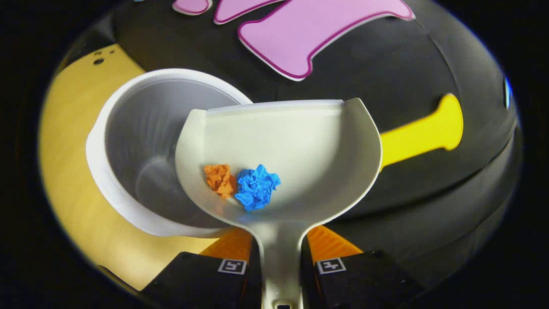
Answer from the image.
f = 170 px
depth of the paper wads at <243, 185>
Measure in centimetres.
approx. 15.5 cm

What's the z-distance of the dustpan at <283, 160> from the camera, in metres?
approx. 0.172 m

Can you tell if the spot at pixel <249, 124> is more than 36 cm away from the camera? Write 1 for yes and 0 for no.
0

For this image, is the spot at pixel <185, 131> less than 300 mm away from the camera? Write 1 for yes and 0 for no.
1

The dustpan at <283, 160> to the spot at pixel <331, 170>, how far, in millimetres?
approx. 53 mm

